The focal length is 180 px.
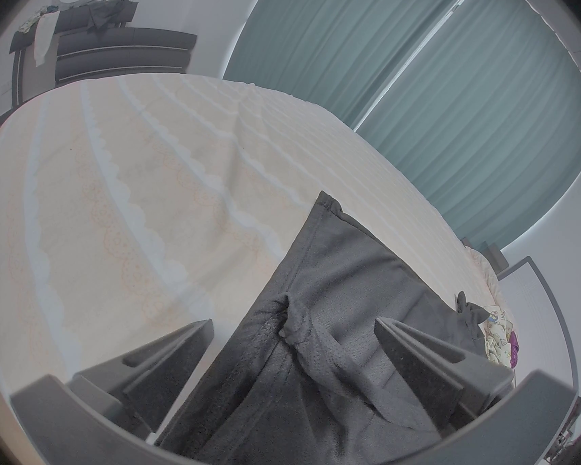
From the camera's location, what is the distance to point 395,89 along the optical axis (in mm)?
967

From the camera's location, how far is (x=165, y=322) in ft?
0.26

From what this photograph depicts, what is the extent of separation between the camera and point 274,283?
5.02 inches

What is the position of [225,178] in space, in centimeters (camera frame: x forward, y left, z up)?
(17.1, 6.6, 5.6)

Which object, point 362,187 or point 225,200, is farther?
point 362,187

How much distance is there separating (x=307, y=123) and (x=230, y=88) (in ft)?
0.83

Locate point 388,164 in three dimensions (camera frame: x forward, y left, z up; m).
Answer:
(0.918, -0.576, 0.403)

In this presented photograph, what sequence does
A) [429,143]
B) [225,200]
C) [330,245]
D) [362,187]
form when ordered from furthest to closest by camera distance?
[429,143]
[362,187]
[330,245]
[225,200]

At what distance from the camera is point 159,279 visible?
0.298 feet

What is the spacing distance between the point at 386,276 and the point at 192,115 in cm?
35.7

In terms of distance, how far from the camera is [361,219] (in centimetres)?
26.4

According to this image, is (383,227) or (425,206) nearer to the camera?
(383,227)

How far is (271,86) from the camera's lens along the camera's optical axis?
140.5 centimetres

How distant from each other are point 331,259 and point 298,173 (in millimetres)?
146

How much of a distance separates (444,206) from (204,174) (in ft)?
5.75

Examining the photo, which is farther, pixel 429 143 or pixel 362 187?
pixel 429 143

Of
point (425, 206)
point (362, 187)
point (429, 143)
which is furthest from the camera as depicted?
point (429, 143)

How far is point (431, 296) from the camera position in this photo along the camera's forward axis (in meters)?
0.23

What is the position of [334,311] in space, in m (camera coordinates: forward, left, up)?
(0.133, -0.035, -0.064)

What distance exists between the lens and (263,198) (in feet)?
0.60

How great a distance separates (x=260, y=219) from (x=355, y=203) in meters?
0.19

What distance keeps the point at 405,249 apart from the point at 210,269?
1.065 feet

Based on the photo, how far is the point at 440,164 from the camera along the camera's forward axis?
107.2 cm
